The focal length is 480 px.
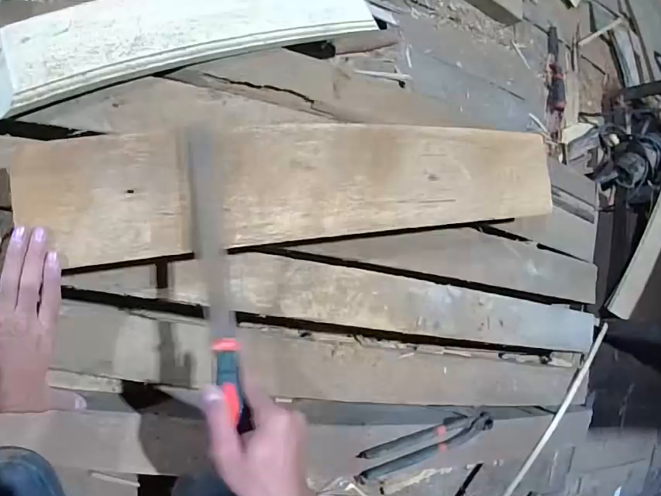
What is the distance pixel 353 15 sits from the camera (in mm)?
569

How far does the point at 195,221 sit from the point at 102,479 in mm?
387

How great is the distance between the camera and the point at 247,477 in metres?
0.331

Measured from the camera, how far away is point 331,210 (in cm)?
47.5

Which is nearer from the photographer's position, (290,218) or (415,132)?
(290,218)

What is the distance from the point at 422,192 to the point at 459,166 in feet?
0.229

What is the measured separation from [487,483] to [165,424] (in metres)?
0.669

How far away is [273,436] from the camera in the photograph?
347 millimetres

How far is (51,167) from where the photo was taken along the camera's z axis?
0.358m

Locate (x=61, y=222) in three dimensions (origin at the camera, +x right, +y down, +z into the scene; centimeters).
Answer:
(-22.6, -2.5, 35.8)

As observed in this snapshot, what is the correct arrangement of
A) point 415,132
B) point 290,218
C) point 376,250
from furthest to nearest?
1. point 376,250
2. point 415,132
3. point 290,218

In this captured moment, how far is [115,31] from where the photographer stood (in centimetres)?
41.9

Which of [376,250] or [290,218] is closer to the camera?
[290,218]

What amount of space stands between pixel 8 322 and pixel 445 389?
0.550 metres

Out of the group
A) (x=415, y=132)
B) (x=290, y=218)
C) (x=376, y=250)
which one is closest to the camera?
(x=290, y=218)

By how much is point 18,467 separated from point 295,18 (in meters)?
0.581

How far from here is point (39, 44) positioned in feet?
1.242

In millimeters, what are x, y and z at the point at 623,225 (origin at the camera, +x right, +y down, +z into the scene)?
(696, -65, 966)

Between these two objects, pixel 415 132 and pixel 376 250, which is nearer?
pixel 415 132

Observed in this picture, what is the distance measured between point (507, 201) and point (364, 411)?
34.1cm

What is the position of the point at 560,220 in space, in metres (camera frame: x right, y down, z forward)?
(0.413, -0.054, 0.779)

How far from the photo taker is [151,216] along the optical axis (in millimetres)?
394

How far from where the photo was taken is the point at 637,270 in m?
0.853
